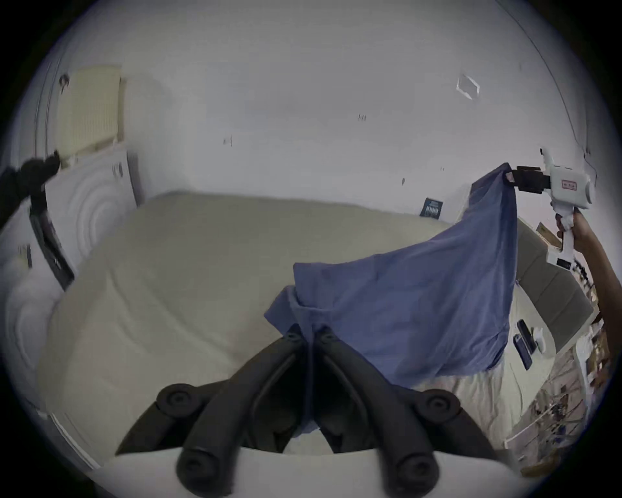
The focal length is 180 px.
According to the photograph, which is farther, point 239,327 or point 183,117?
point 183,117

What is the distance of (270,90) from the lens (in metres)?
0.617

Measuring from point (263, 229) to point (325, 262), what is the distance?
257mm

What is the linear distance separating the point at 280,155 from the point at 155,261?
0.711 metres

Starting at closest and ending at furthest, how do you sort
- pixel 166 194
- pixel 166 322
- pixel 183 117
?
pixel 166 322, pixel 183 117, pixel 166 194

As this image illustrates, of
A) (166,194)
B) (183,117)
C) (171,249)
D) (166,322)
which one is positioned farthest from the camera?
(166,194)

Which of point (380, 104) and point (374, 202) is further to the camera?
point (374, 202)

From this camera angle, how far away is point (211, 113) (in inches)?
25.05

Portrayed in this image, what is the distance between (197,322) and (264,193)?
76.0 cm

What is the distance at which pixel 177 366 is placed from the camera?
0.235m

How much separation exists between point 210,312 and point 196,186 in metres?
0.816

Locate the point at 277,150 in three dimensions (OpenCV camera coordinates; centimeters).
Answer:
(-16.7, -48.3, 80.4)

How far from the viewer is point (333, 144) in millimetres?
810

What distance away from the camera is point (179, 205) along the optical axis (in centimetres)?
70.0

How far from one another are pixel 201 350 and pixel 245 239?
0.370m

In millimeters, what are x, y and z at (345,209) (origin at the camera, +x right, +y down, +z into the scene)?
(174, -201, 904)

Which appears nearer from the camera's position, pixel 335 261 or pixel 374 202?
pixel 335 261

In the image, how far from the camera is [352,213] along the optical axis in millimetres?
876

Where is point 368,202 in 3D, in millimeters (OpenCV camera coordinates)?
(332, -275, 1020)

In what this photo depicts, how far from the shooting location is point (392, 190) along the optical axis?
3.219ft

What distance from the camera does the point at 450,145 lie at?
80.5cm

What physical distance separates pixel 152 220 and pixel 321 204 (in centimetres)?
79.7

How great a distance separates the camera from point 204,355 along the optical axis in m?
0.270
